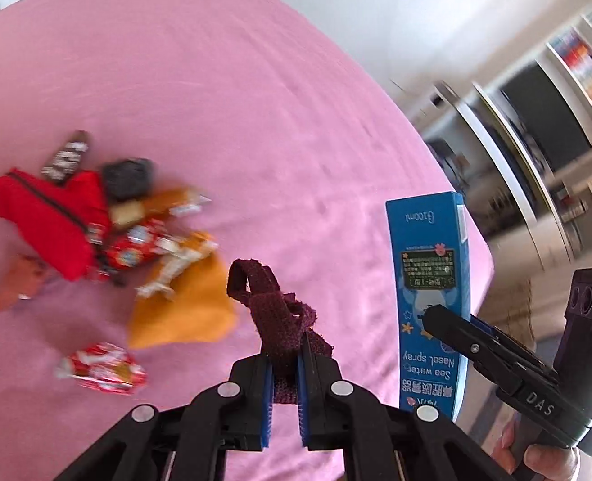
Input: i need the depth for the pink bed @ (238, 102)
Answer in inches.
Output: Depth: 18.0 in.
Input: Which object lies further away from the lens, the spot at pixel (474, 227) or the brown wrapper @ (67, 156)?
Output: The spot at pixel (474, 227) is the more distant one.
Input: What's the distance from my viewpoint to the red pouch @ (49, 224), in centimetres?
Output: It's 20.6 cm away.
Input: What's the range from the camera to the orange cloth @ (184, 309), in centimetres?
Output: Its depth is about 24.7 cm.
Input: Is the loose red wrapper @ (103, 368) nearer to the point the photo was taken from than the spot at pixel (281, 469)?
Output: Yes
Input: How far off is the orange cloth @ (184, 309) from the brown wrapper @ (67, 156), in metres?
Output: My estimate is 0.275 m.
